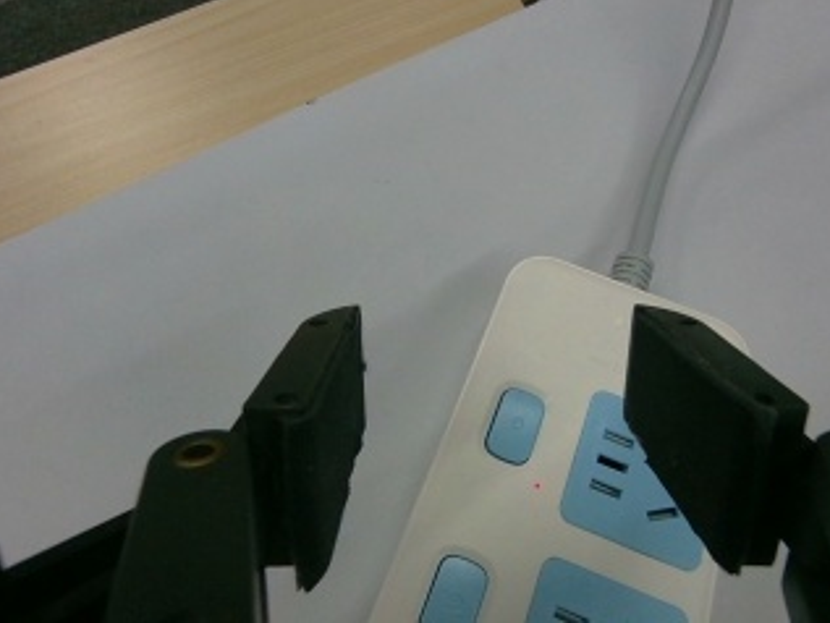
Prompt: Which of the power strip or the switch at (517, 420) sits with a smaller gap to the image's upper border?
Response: the switch

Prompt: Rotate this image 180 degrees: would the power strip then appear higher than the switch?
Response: yes

